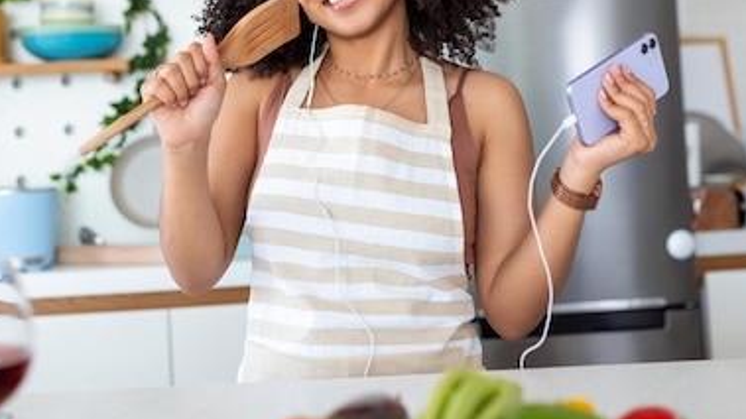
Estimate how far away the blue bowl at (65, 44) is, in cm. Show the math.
Endpoints: (21, 44), (122, 39)
Physical span ≈ 25.6 cm
Apparent span = √((122 − 21)² + (44 − 39)²) = 101 px
Focal length ≈ 1150 px
Depth = focal length × physical span / apparent span = 1150 × 25.6 / 101 = 291.5 cm
